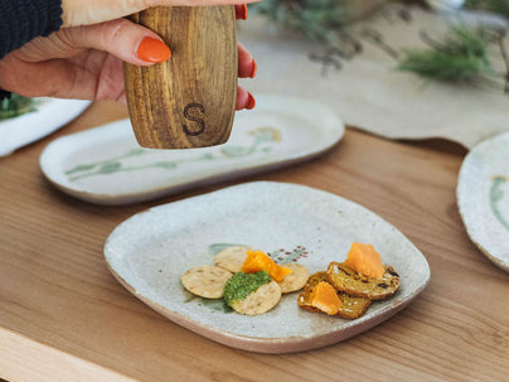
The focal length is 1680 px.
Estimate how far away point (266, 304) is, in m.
0.869
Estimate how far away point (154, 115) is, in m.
0.910
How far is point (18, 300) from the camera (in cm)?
88.4
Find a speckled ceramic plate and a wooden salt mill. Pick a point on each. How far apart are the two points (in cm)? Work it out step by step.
Speckled ceramic plate: pixel (271, 232), depth: about 93.6 cm
Wooden salt mill: pixel (187, 30), depth: about 89.2 cm
Offset across the image: about 12.2 cm
Depth offset = 93.6 - 89.2 = 4.4 cm
Straight-line distance = sqrt(offset across the image^2 + depth offset^2) = sqrt(12.2^2 + 4.4^2) = 13.0 cm
